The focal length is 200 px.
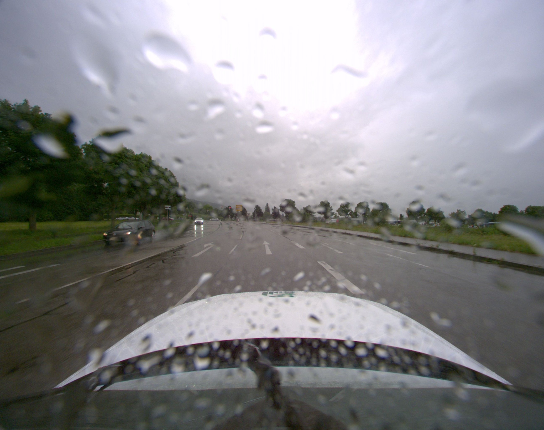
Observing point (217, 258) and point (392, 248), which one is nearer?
point (217, 258)

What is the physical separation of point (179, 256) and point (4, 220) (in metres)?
57.2

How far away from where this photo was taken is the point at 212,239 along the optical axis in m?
15.2

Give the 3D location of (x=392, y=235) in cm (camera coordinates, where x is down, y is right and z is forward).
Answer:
(171, 951, 1659)

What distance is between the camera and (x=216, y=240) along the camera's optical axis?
48.5ft

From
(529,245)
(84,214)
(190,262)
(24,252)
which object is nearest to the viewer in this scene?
(190,262)

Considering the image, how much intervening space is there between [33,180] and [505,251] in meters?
30.4

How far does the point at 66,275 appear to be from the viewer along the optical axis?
605 cm

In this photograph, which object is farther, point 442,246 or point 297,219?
point 297,219

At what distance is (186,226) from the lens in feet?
136

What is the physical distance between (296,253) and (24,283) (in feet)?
27.2

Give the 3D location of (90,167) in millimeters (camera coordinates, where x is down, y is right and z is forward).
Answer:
(-4167, -16875, 18580)

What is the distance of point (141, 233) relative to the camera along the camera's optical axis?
14.3 m

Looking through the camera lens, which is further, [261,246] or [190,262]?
[261,246]

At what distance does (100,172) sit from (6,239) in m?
8.39

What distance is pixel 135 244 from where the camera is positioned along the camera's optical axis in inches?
542

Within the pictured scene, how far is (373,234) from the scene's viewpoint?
18.1 m

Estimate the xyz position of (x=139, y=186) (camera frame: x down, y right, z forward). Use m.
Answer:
(-3.64, -18.45, 27.57)

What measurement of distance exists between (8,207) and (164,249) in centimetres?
5652

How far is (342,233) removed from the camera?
20727 mm

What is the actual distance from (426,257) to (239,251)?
26.4 ft

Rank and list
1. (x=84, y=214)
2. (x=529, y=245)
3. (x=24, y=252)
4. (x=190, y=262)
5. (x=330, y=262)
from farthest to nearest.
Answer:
(x=84, y=214), (x=24, y=252), (x=529, y=245), (x=190, y=262), (x=330, y=262)

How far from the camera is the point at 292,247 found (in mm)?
10945
